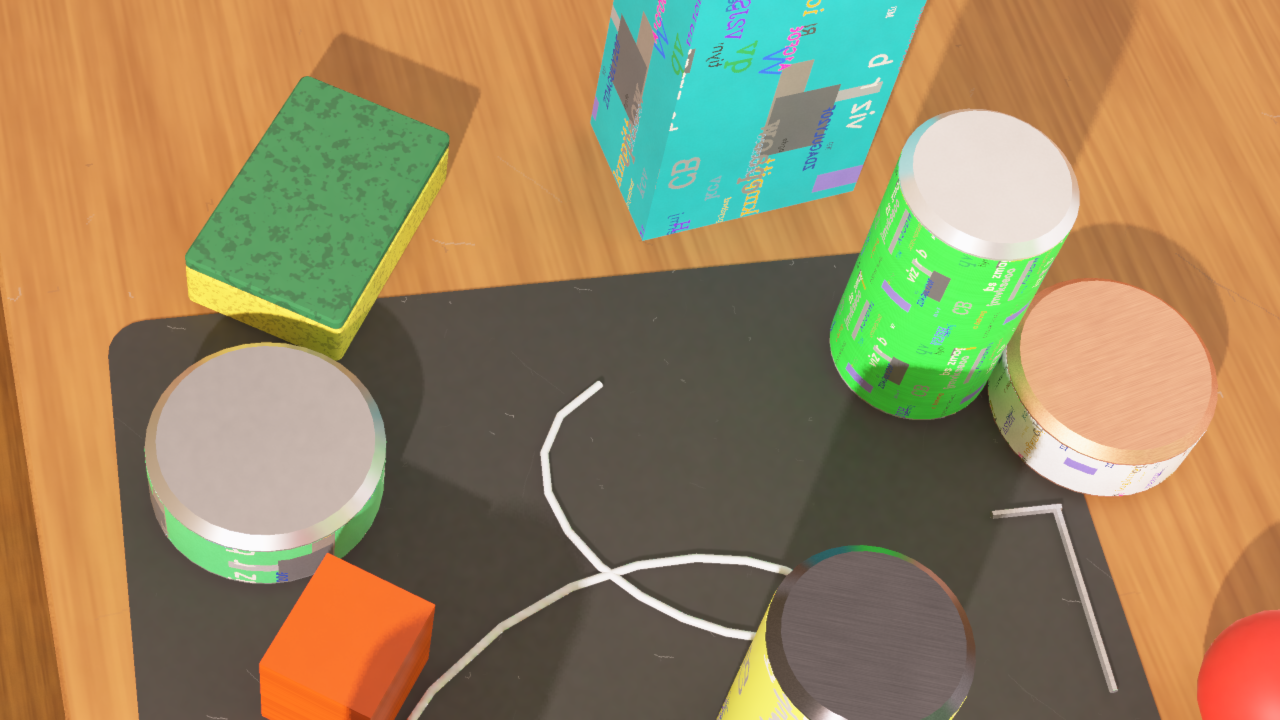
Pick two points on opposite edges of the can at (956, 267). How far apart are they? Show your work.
Physical span ≈ 6.4 cm
Endpoints: (871, 225), (1029, 304)
Span in pixels = √((1029 - 871)² + (304 - 225)²) = 177 px
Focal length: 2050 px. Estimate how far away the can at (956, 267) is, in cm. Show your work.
Distance = focal length × physical span / span in pixels = 2050 × 6.4 / 177 = 74.1 cm
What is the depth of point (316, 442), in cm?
73.1
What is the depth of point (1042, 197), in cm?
72.3
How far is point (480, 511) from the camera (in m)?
0.765
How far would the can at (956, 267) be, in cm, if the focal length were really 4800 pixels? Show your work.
Distance = focal length × physical span / span in pixels = 4800 × 6.4 / 177 = 173.6 cm
